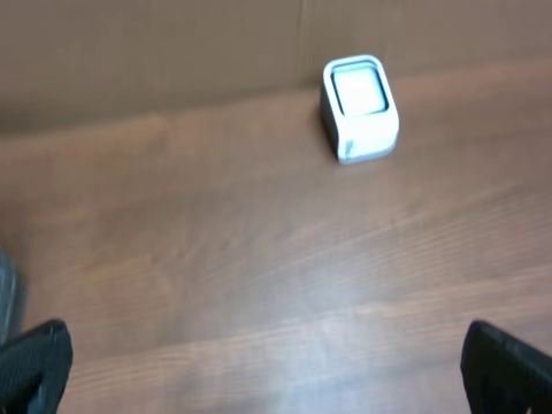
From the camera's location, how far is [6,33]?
479 mm

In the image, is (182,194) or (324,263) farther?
(182,194)

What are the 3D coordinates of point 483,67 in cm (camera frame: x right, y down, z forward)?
(36.6, -24.7, 67.1)

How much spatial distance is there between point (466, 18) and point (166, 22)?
0.463 m

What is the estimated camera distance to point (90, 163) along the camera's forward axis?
0.564 metres

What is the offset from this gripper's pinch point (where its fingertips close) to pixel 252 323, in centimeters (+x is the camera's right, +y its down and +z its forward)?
(-2.4, 10.6, 35.2)

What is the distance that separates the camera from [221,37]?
541mm

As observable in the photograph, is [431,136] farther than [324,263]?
Yes

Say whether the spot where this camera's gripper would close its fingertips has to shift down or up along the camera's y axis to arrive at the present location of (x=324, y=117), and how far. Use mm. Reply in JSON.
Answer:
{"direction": "up", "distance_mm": 172}

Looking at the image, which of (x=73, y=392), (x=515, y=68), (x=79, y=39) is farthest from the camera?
(x=515, y=68)

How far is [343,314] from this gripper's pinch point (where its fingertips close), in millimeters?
382

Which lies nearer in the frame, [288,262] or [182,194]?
[288,262]

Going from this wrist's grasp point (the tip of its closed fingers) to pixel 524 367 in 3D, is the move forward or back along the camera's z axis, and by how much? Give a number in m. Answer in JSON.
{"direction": "back", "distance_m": 0.022}

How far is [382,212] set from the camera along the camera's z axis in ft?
1.723

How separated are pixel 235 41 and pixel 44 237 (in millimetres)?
390

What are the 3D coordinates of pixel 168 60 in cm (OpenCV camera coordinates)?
(-16.3, -22.2, 55.7)

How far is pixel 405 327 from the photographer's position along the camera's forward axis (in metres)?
0.448

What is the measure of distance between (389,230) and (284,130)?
22.5cm

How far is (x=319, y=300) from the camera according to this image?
462 millimetres

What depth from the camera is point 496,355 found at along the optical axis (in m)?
0.082

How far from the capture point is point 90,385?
0.410m

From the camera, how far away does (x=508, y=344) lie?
0.079 meters

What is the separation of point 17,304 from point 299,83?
52.5 centimetres

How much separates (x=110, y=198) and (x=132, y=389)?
0.262 meters

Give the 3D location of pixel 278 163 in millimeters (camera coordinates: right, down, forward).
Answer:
(4, -65, 565)

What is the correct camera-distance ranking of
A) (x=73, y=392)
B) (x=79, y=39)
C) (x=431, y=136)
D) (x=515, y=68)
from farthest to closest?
(x=515, y=68), (x=431, y=136), (x=79, y=39), (x=73, y=392)

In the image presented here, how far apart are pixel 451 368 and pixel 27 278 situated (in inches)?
20.95
